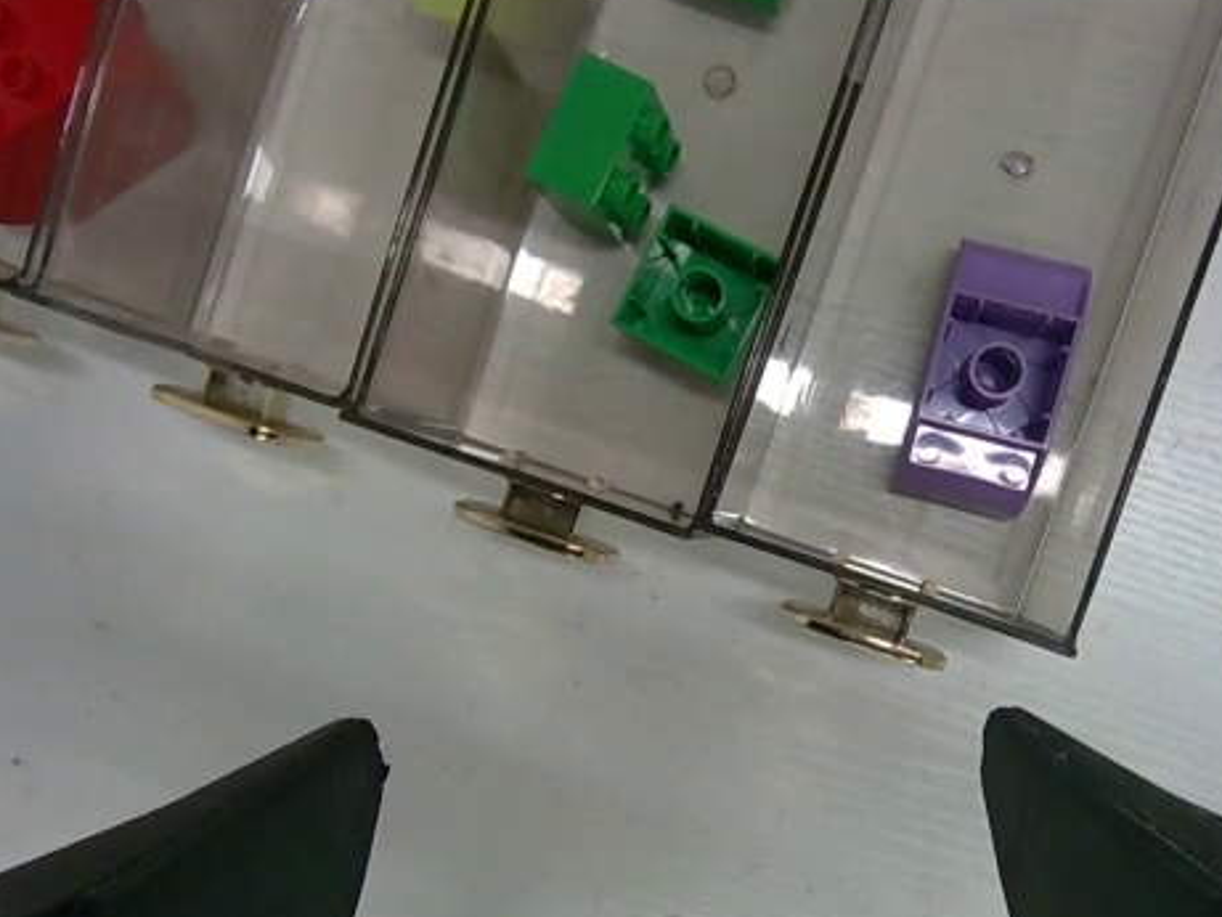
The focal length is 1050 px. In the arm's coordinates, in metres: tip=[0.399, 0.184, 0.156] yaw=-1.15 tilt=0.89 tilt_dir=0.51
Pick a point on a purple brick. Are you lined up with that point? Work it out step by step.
Purple brick: at (979, 438)
Going straight down, the gripper lands at: (751, 681)
Error right in the picture: about 0.056 m
Error up in the picture: about 0.058 m
Picture right, in the arm's axes = (cos(yaw), sin(yaw)) = (cos(-1.15), sin(-1.15)) = (0.408, -0.913)
Picture up, in the arm's axes = (-sin(yaw), cos(yaw)) = (0.913, 0.408)
Move = error right * picture right + error up * picture up = 0.056 * (0.408, -0.913) + 0.058 * (0.913, 0.408) = (0.076, -0.027) m
Goal = tip + move = (0.399, 0.184) + (0.076, -0.027) = (0.475, 0.157) m
Distance to move = sqrt(0.076^2 + (-0.027)^2) = 0.081 m
Lined up (within 0.02 m)? 0.081 >= 0.02, so no
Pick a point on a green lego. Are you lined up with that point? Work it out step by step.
Green lego: at (701, 284)
Going straight down, the gripper lands at: (751, 681)
Error right in the picture: about -0.010 m
Error up in the picture: about 0.099 m
Picture right, in the arm's axes = (cos(yaw), sin(yaw)) = (cos(-1.15), sin(-1.15)) = (0.408, -0.913)
Picture up, in the arm's axes = (-sin(yaw), cos(yaw)) = (0.913, 0.408)
Move = error right * picture right + error up * picture up = -0.010 * (0.408, -0.913) + 0.099 * (0.913, 0.408) = (0.086, 0.050) m
Goal = tip + move = (0.399, 0.184) + (0.086, 0.050) = (0.485, 0.234) m
Distance to move = sqrt(0.086^2 + 0.050^2) = 0.099 m
Lined up (within 0.02 m)? 0.099 >= 0.02, so no
